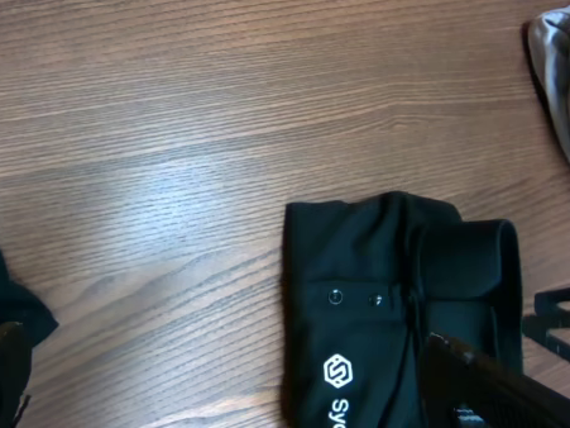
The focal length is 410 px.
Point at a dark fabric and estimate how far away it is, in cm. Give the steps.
Location: (421, 269)
Edges: (286, 311), (521, 307)
Size in the image = sqrt((521 - 286)^2 + (311 - 307)^2) = 235 px
Physical size ≈ 17.8 cm
Depth = focal length * physical size / size in the image = 410 * 17.8 / 235 = 31.1 cm
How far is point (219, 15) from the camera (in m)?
0.374
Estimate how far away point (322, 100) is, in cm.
39.3
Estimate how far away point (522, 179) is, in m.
0.450
